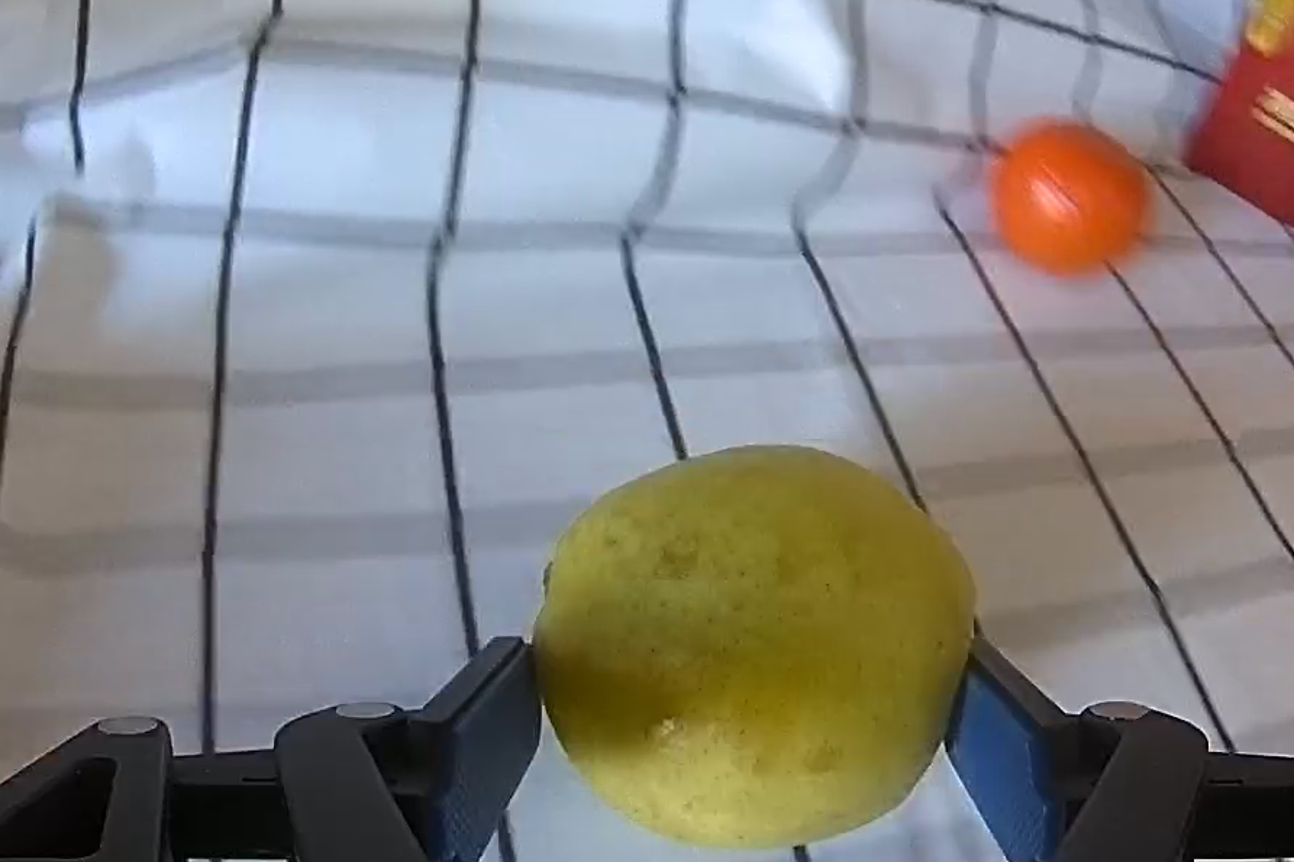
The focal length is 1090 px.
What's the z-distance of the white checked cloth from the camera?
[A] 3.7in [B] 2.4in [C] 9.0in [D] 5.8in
[C] 9.0in
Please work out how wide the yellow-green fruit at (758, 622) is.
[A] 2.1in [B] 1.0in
[A] 2.1in
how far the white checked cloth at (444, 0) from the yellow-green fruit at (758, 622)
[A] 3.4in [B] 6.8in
[B] 6.8in
